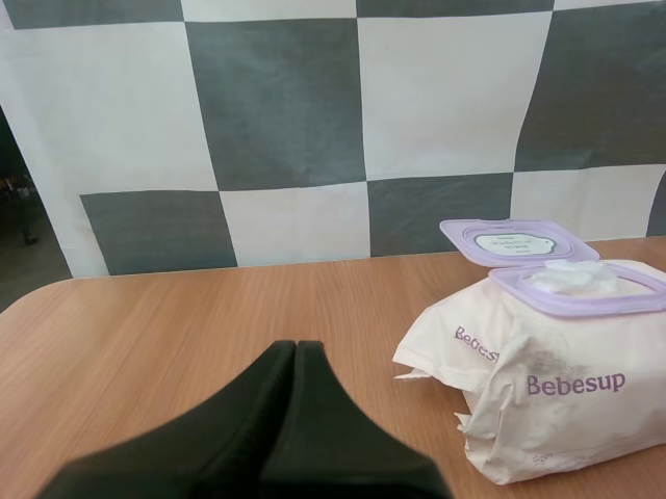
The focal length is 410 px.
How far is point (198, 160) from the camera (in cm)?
41.2
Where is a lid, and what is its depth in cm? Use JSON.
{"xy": [491, 243], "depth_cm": 30.7}
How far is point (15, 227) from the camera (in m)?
2.61
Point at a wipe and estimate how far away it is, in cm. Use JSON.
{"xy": [563, 394], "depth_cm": 21.6}
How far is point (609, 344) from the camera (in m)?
0.22
